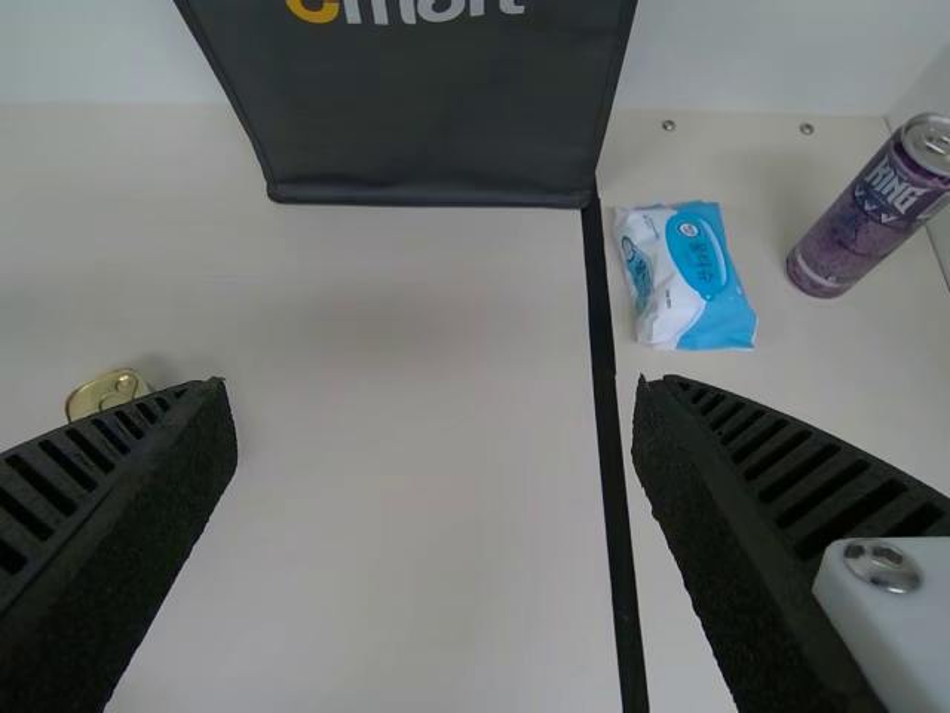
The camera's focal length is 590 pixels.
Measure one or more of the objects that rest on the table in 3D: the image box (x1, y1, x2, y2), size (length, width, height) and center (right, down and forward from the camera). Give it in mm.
- blue white wipes pack: [615, 202, 757, 351], [127, 88, 56], [168, -64, 476] mm

